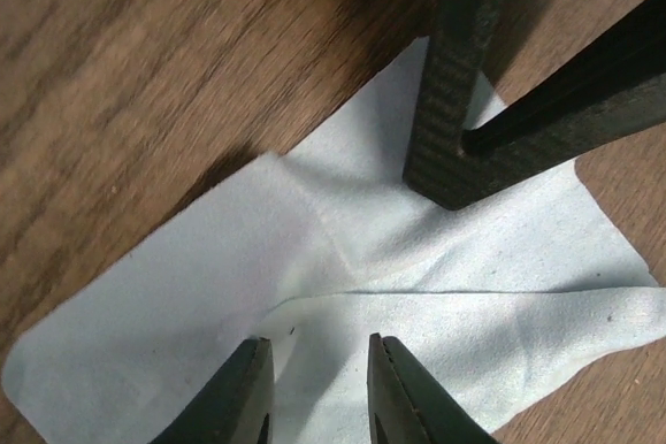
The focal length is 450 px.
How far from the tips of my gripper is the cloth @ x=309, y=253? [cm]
2.5 cm
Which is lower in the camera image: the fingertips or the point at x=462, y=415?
the point at x=462, y=415
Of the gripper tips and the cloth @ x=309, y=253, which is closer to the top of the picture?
the cloth @ x=309, y=253
